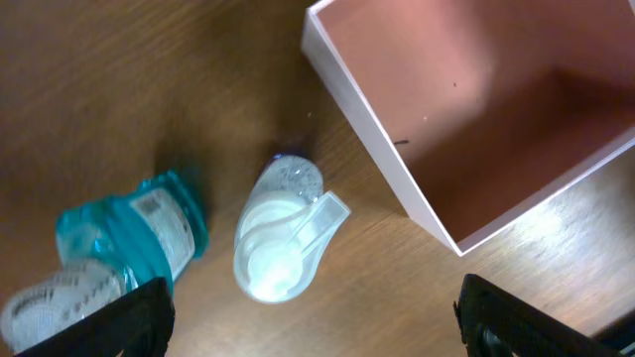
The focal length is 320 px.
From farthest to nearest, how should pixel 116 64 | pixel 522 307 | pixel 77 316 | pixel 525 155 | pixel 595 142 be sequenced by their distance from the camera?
pixel 525 155
pixel 116 64
pixel 595 142
pixel 77 316
pixel 522 307

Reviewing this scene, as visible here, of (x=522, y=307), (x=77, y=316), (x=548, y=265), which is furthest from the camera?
(x=548, y=265)

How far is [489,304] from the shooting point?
7.9 cm

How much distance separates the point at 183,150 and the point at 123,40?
0.10 m

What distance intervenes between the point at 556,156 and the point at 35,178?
44.4 centimetres

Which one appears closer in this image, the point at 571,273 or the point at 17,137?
the point at 17,137

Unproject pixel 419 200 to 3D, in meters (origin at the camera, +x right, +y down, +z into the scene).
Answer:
(0.069, 0.015, 0.223)

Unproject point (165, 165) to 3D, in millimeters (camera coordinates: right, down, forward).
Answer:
(-137, -13, 287)

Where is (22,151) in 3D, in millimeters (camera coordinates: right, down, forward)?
(-256, -24, 275)

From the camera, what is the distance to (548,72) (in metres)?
0.30

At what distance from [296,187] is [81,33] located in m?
0.23

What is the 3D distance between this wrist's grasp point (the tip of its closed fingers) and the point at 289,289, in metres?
0.05

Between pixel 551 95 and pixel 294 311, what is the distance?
1.066ft

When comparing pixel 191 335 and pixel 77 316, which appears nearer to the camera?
pixel 77 316

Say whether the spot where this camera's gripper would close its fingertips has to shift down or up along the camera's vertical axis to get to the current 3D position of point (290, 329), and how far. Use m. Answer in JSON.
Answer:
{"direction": "down", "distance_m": 0.118}

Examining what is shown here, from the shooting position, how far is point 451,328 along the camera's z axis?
1.113ft

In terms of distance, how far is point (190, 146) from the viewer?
0.938 ft

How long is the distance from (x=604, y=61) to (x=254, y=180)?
0.30 meters

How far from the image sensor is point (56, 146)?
27.7 centimetres

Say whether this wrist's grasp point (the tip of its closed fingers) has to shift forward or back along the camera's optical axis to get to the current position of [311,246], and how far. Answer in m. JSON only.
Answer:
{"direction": "forward", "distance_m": 0.041}

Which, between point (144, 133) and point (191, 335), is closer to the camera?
point (144, 133)

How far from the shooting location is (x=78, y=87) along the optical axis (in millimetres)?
271

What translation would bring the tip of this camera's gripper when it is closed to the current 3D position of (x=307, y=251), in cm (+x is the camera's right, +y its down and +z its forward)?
(-0.4, -0.3, 4.1)

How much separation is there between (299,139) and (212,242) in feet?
0.41

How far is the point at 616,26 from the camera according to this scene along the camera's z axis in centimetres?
23.0

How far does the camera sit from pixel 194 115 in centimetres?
28.2

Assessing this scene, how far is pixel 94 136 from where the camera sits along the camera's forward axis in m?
0.28
